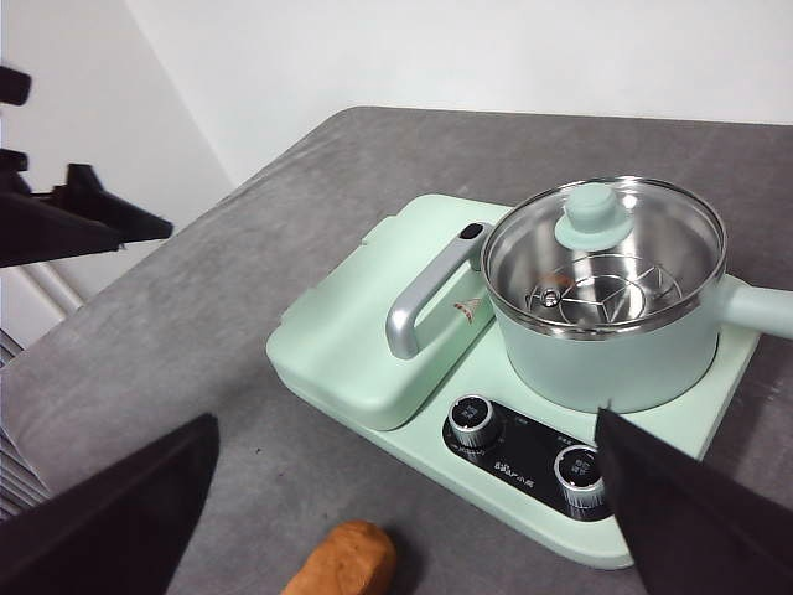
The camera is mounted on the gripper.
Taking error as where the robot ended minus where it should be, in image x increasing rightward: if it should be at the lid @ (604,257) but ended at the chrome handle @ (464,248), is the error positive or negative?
Negative.

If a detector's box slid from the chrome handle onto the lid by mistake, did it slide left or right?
Right.

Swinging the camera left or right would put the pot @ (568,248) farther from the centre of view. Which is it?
Left.

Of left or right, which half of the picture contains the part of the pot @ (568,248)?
Right.

